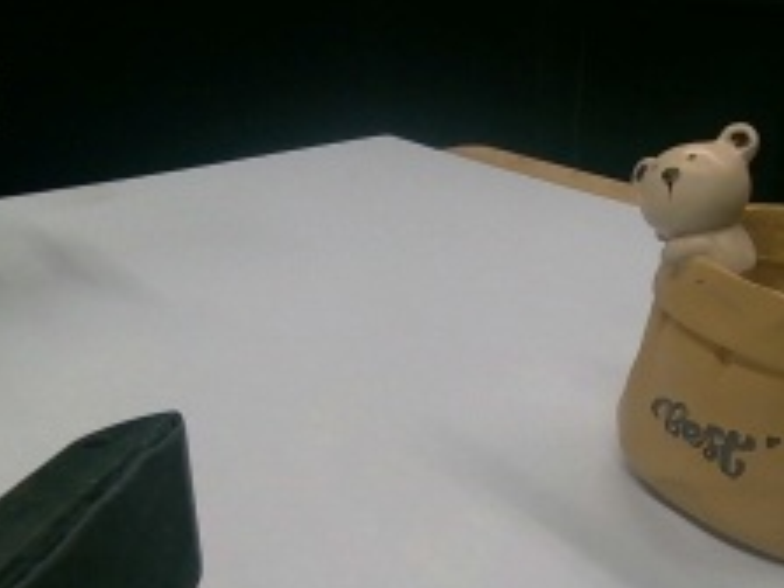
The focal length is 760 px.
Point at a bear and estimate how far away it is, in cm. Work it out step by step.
Position in the image: (694, 187)
Edges: (638, 194), (750, 198)
Apparent size = √((750 − 638)² + (198 − 194)²) = 112 px
Real size ≈ 2.7 cm
Depth = focal length × real size ÷ apparent size = 760 × 2.7 ÷ 112 = 18.3 cm
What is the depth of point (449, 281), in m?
0.386
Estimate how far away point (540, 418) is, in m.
0.272
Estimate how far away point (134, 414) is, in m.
0.274
